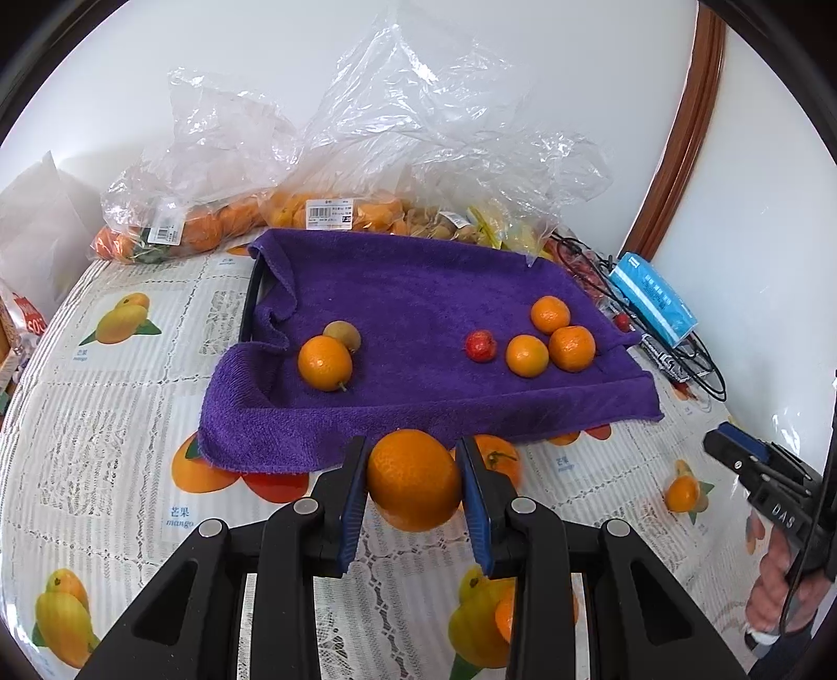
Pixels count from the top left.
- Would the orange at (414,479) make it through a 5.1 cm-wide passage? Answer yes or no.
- yes
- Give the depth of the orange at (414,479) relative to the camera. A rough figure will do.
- 9 cm
